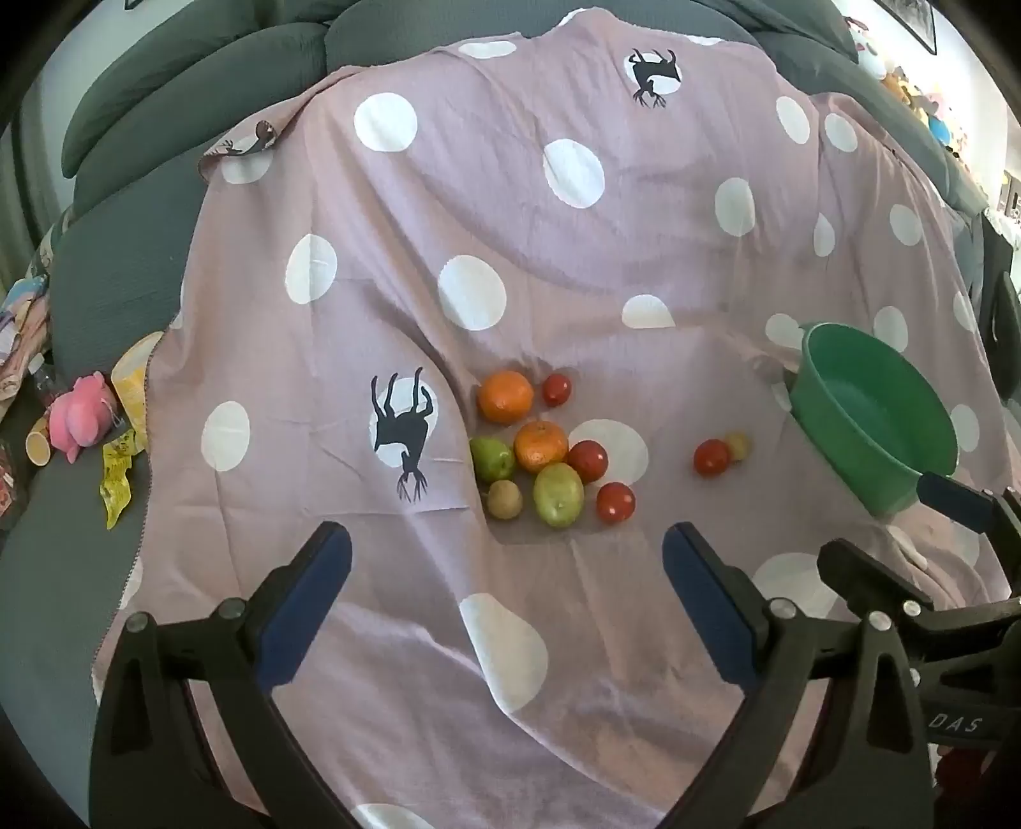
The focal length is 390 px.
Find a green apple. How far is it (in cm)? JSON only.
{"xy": [558, 493], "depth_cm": 25.5}
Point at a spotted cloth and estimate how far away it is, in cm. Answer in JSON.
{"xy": [618, 205], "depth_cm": 34.1}
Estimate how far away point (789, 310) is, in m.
0.415
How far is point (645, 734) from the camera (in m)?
0.142
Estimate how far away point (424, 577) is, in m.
0.242
